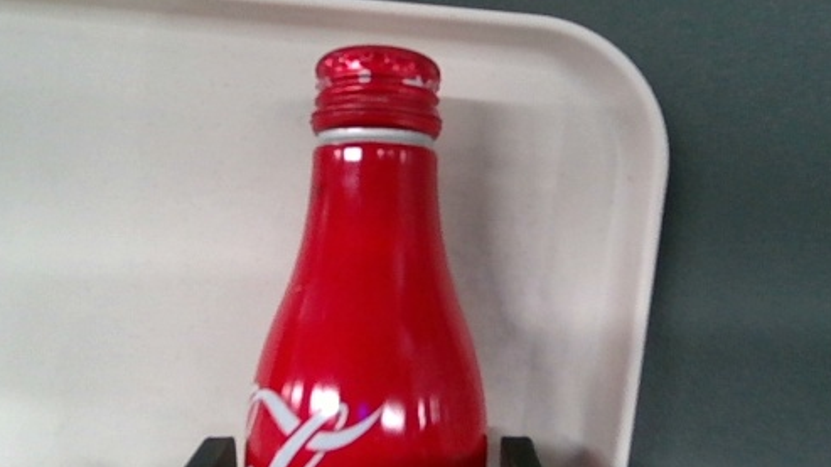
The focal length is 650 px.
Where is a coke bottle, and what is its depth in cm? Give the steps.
Position in the image: (368, 341)
Endpoints: (265, 345), (471, 345)
Span in the image = 471 - 265 = 206 px
Real span ~ 4.4 cm
Depth = focal length * real span / span in the image = 650 * 4.4 / 206 = 13.9 cm
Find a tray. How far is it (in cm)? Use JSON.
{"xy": [56, 174], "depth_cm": 18.8}
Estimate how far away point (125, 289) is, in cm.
18.4
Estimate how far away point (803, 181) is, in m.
0.166
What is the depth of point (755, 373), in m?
0.165
